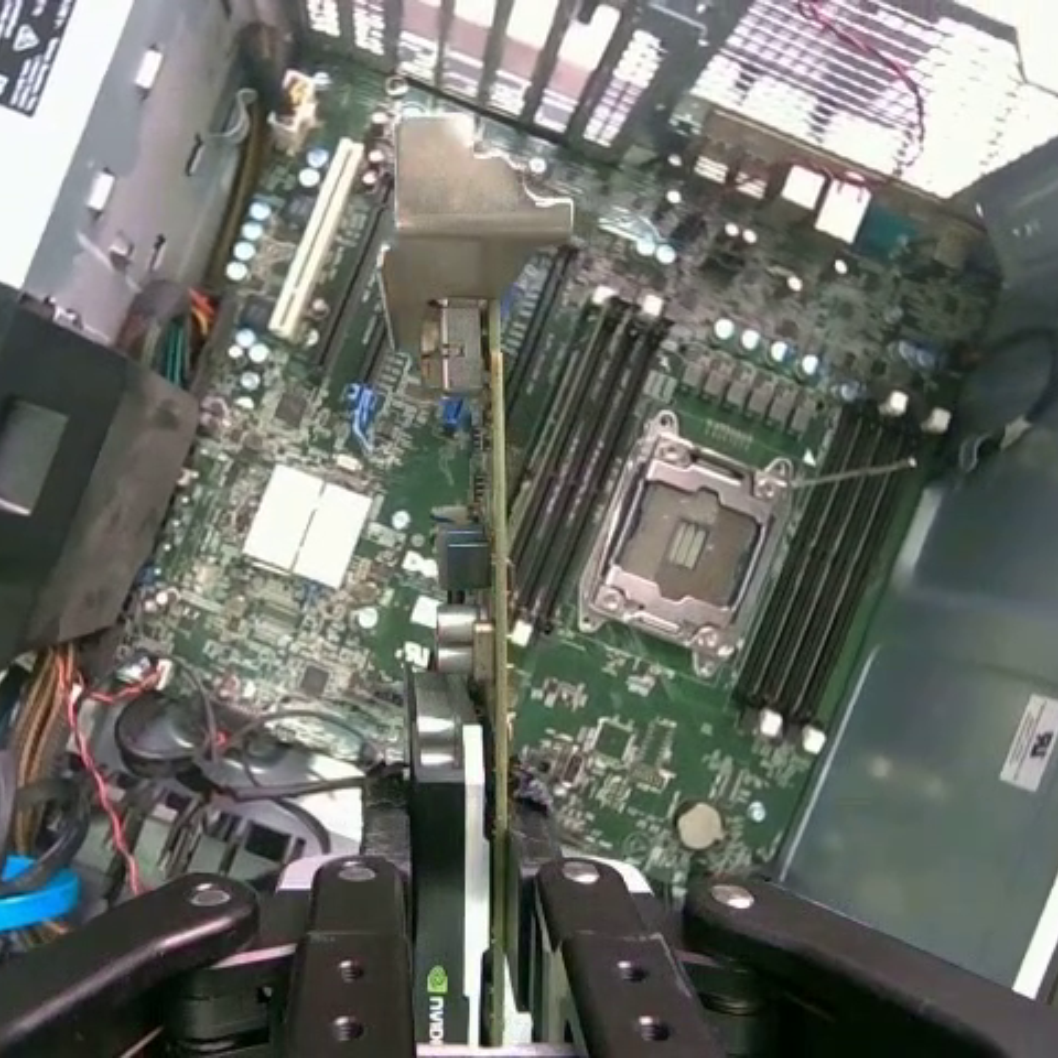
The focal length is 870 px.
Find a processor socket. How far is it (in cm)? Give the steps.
Location: (688, 534)
Edge pixels: (651, 633), (721, 454)
Size in pixels = sqrt((721 - 651)^2 + (633 - 454)^2) = 192 px
Real size: about 8.4 cm
Depth = focal length * real size / size in pixels = 870 * 8.4 / 192 = 38.1 cm
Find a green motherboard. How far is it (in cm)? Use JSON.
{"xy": [792, 331], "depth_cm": 38.2}
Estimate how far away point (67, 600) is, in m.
0.287
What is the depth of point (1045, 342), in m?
0.340
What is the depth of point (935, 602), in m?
0.352
